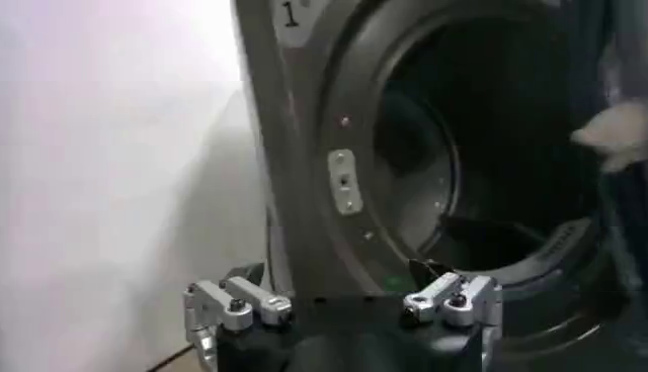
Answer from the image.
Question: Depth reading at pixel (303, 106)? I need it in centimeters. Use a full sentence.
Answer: The camera sees pixel (303, 106) at a depth of 41.7 centimeters.

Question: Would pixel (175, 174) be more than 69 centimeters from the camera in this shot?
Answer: Yes

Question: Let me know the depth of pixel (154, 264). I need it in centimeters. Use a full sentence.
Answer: The depth of pixel (154, 264) is 111.6 centimeters.

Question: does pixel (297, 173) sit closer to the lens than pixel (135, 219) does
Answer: Yes

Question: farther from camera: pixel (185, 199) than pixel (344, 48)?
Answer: Yes

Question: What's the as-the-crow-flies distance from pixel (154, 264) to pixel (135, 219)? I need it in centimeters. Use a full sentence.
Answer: Pixel (154, 264) and pixel (135, 219) are 16.2 centimeters apart.

